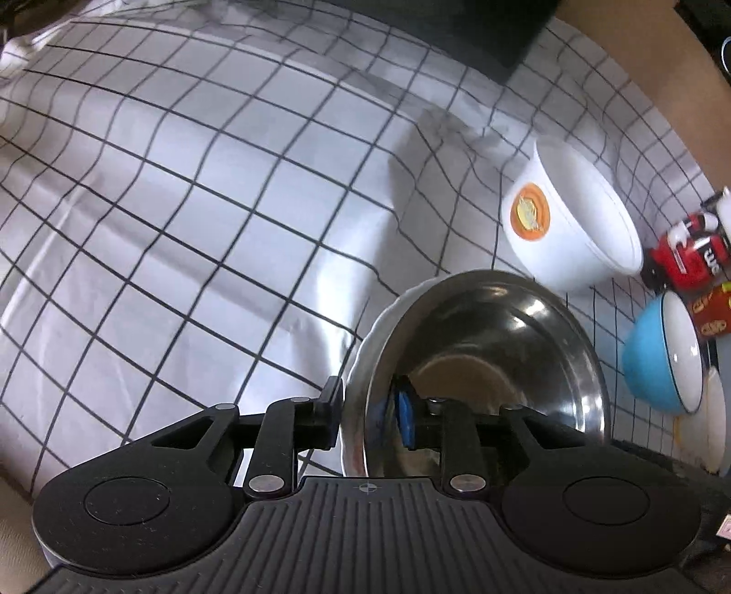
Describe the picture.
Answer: A black gripper is at the rim of a shiny metal bowl on a white cloth with a dark grid pattern, with a white container, a blue cup and some red items to the right.
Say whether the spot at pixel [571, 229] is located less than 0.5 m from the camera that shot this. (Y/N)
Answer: Y
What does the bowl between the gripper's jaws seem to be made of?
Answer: Shiny metal, likely steel
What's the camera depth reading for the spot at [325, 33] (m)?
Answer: 0.270 m
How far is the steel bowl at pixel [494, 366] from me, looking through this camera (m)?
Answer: 0.191 m
